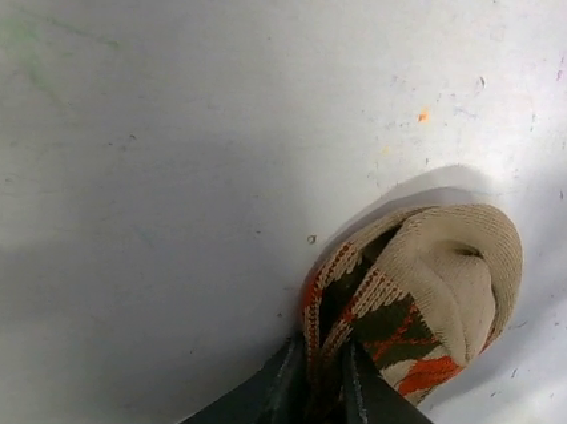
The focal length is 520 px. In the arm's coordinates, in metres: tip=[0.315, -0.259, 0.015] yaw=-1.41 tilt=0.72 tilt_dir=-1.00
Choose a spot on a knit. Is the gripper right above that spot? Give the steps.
Knit: pixel (421, 287)
Where the gripper would land: (323, 349)
Gap right in the image: about 0.025 m
Gap up in the image: about 0.017 m
Image right, in the arm's axes = (cos(yaw), sin(yaw)) = (cos(-1.41), sin(-1.41)) = (0.160, -0.987)
Image up, in the arm's axes = (-sin(yaw), cos(yaw)) = (0.987, 0.160)
Move = gap right * image right + gap up * image up = 0.025 * (0.160, -0.987) + 0.017 * (0.987, 0.160) = (0.021, -0.022) m
New position = tip + move = (0.315, -0.259) + (0.021, -0.022) = (0.336, -0.281) m
Distance to move = sqrt(0.021^2 + (-0.022)^2) = 0.030 m
Lined up (within 0.02 m)? 0.030 >= 0.02, so no
